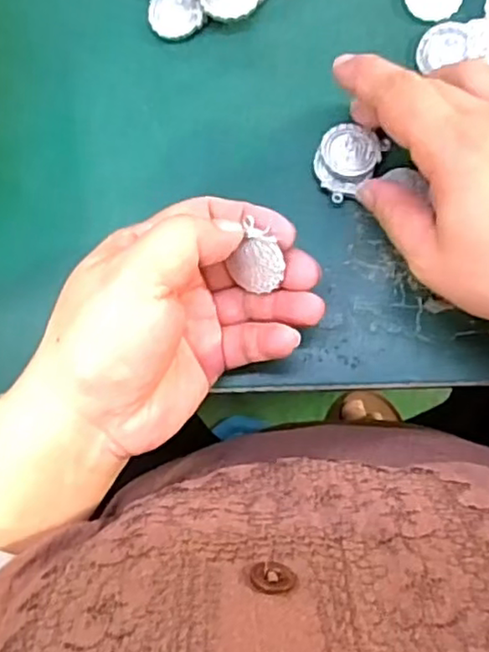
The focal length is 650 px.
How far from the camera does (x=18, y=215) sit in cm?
31.6

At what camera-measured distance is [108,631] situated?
162mm

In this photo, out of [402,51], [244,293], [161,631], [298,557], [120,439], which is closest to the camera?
[161,631]

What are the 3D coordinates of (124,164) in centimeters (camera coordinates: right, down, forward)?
(-5.7, -7.7, 31.7)

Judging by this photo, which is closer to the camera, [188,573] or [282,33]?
[188,573]

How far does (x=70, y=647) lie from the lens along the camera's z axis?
160 millimetres

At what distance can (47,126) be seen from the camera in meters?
0.322

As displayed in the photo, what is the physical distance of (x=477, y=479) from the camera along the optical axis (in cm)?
21.9

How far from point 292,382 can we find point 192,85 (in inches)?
5.94

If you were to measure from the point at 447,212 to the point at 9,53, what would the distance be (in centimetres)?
22.7

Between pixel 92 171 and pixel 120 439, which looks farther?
pixel 92 171

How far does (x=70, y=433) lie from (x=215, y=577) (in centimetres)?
8.3

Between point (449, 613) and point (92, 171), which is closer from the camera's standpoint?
point (449, 613)

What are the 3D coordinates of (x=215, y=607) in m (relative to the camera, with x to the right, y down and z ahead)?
(-0.007, 0.073, 0.163)

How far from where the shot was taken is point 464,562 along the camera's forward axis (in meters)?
0.176

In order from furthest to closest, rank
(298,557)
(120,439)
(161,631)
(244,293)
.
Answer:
(244,293) > (120,439) > (298,557) > (161,631)

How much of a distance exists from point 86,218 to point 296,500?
0.580 feet

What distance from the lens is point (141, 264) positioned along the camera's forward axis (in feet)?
0.755

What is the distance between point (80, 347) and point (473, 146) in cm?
15.4

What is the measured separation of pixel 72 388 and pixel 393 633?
0.132 m

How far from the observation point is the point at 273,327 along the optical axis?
26.0 centimetres

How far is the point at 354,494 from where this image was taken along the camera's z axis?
20.7 cm

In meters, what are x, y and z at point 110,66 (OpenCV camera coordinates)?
(-0.065, -0.125, 0.324)
